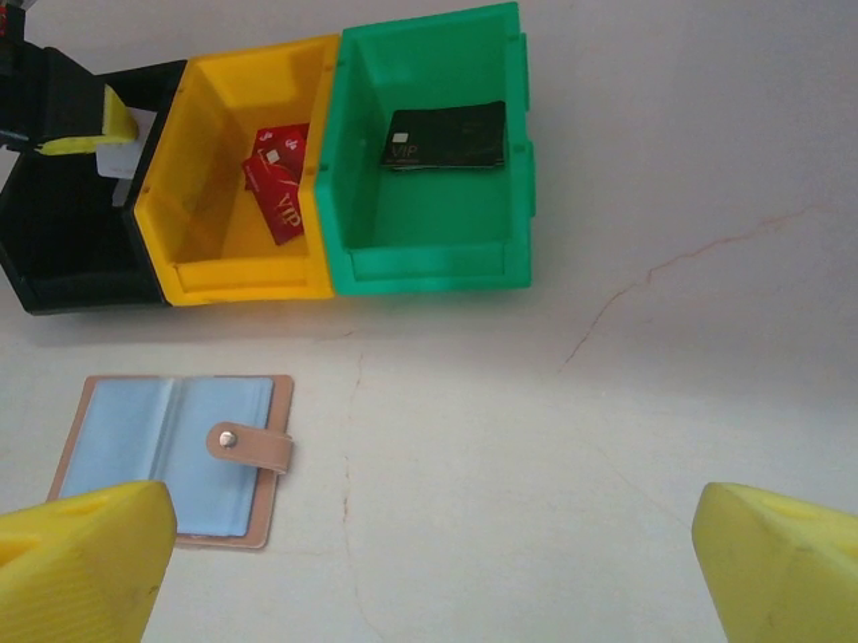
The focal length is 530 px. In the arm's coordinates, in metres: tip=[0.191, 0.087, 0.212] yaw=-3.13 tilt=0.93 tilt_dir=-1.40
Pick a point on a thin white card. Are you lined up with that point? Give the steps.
Thin white card: at (117, 162)
Spot straight below the gripper: (510, 552)
Gap right in the picture ≈ -0.265 m
Gap up in the picture ≈ 0.255 m
Picture right, in the arm's axes = (cos(yaw), sin(yaw)) = (cos(-3.13), sin(-3.13)) = (-1.000, -0.012)
Picture up, in the arm's axes = (-sin(yaw), cos(yaw)) = (0.012, -1.000)
Move = gap right × picture right + gap up × picture up = -0.265 × (-1.000, -0.012) + 0.255 × (0.012, -1.000) = (0.268, -0.252) m
Goal = tip + move = (0.191, 0.087) + (0.268, -0.252) = (0.459, -0.165) m
Distance to move = √(0.268² + (-0.252)²) = 0.368 m
Lined up (within 0.02 m)? 0.368 ≥ 0.02, so no
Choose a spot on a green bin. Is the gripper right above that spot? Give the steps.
Green bin: at (429, 268)
Spot straight below the gripper: (510, 552)
Gap right in the picture ≈ -0.036 m
Gap up in the picture ≈ 0.150 m
Picture right, in the arm's axes = (cos(yaw), sin(yaw)) = (cos(-3.13), sin(-3.13)) = (-1.000, -0.012)
Picture up, in the arm's axes = (-sin(yaw), cos(yaw)) = (0.012, -1.000)
Move = gap right × picture right + gap up × picture up = -0.036 × (-1.000, -0.012) + 0.150 × (0.012, -1.000) = (0.038, -0.150) m
Goal = tip + move = (0.191, 0.087) + (0.038, -0.150) = (0.229, -0.063) m
Distance to move = √(0.038² + (-0.150)²) = 0.155 m
Lined up (within 0.02 m)? 0.155 ≥ 0.02, so no
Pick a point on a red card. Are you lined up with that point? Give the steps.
Red card: at (279, 186)
Spot straight below the gripper: (510, 552)
Gap right in the picture ≈ -0.157 m
Gap up in the picture ≈ 0.251 m
Picture right, in the arm's axes = (cos(yaw), sin(yaw)) = (cos(-3.13), sin(-3.13)) = (-1.000, -0.012)
Picture up, in the arm's axes = (-sin(yaw), cos(yaw)) = (0.012, -1.000)
Move = gap right × picture right + gap up × picture up = -0.157 × (-1.000, -0.012) + 0.251 × (0.012, -1.000) = (0.160, -0.249) m
Goal = tip + move = (0.191, 0.087) + (0.160, -0.249) = (0.351, -0.162) m
Distance to move = √(0.160² + (-0.249)²) = 0.296 m
Lined up (within 0.02 m)? 0.296 ≥ 0.02, so no
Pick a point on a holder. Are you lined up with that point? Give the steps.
Holder: at (168, 454)
Spot straight below the gripper: (510, 552)
Gap right in the picture ≈ -0.210 m
Gap up in the picture ≈ 0.054 m
Picture right, in the arm's axes = (cos(yaw), sin(yaw)) = (cos(-3.13), sin(-3.13)) = (-1.000, -0.012)
Picture up, in the arm's axes = (-sin(yaw), cos(yaw)) = (0.012, -1.000)
Move = gap right × picture right + gap up × picture up = -0.210 × (-1.000, -0.012) + 0.054 × (0.012, -1.000) = (0.211, -0.051) m
Goal = tip + move = (0.191, 0.087) + (0.211, -0.051) = (0.402, 0.036) m
Distance to move = √(0.211² + (-0.051)²) = 0.217 m
Lined up (within 0.02 m)? 0.217 ≥ 0.02, so no
